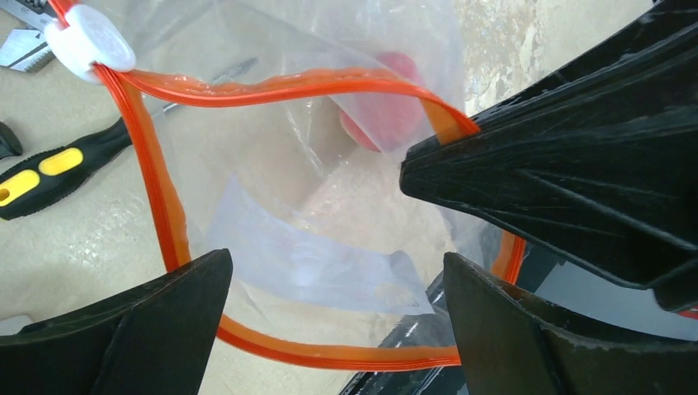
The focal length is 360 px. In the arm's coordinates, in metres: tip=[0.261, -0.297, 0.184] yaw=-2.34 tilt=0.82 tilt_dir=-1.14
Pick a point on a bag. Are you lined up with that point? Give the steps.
Bag: at (272, 173)
Going straight down, the gripper lands at: (271, 208)
Gap right in the picture ≈ 0.001 m
Gap up in the picture ≈ 0.030 m
Picture right, in the arm's axes = (cos(yaw), sin(yaw)) = (cos(-2.34), sin(-2.34)) = (-0.696, -0.718)
Picture up, in the arm's axes = (-sin(yaw), cos(yaw)) = (0.718, -0.696)
Move = gap right × picture right + gap up × picture up = 0.001 × (-0.696, -0.718) + 0.030 × (0.718, -0.696) = (0.021, -0.022) m
Target = tip + move = (0.261, -0.297) + (0.021, -0.022) = (0.282, -0.319) m
Distance to move = √(0.021² + (-0.022)²) = 0.030 m
Lined up (within 0.02 m)? 0.030 ≥ 0.02, so no
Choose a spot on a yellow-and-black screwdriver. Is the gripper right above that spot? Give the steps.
Yellow-and-black screwdriver: at (49, 174)
Going straight down, the gripper lands at: (271, 208)
Gap right in the picture ≈ -0.144 m
Gap up in the picture ≈ 0.031 m
Picture right, in the arm's axes = (cos(yaw), sin(yaw)) = (cos(-2.34), sin(-2.34)) = (-0.696, -0.718)
Picture up, in the arm's axes = (-sin(yaw), cos(yaw)) = (0.718, -0.696)
Move = gap right × picture right + gap up × picture up = -0.144 × (-0.696, -0.718) + 0.031 × (0.718, -0.696) = (0.122, 0.082) m
Target = tip + move = (0.261, -0.297) + (0.122, 0.082) = (0.383, -0.215) m
Distance to move = √(0.122² + 0.082²) = 0.147 m
Lined up (within 0.02 m)? 0.147 ≥ 0.02, so no
